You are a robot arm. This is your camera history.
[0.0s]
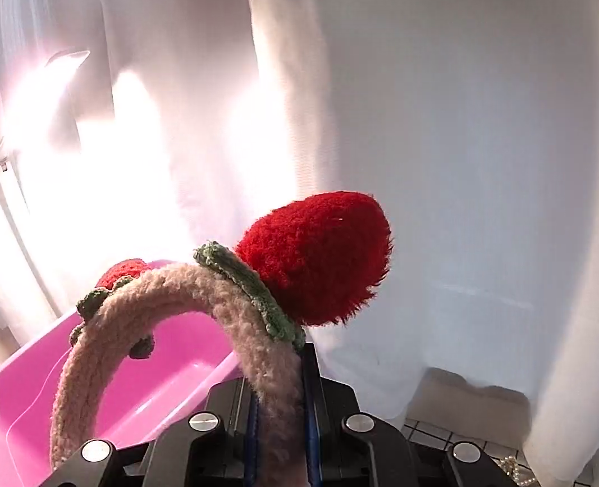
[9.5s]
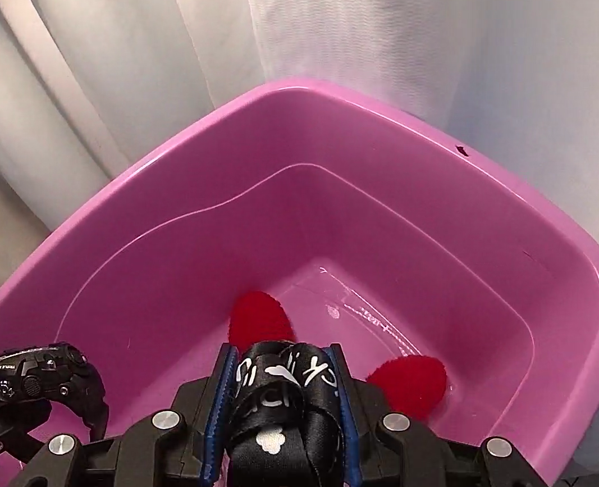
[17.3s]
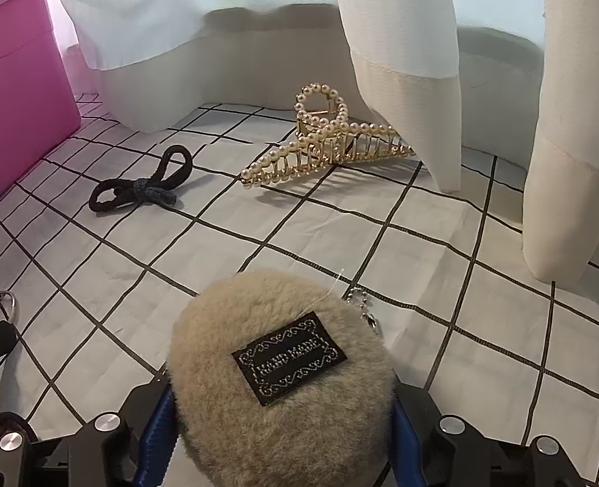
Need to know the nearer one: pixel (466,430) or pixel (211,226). pixel (466,430)
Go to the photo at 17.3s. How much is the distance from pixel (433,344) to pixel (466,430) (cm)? 5.8
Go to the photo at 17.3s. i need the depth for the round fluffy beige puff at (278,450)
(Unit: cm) 7.4
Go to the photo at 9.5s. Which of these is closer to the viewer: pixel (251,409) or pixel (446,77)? pixel (251,409)
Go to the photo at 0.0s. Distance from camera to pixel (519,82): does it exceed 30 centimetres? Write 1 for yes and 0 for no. 0
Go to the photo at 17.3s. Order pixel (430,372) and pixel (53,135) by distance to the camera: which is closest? pixel (430,372)
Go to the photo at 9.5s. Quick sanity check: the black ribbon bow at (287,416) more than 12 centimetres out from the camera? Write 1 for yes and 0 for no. 0
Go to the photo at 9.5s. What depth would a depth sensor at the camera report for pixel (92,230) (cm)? 18.7
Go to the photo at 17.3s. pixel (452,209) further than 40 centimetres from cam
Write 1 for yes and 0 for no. 0
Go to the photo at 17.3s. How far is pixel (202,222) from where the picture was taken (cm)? 18.4
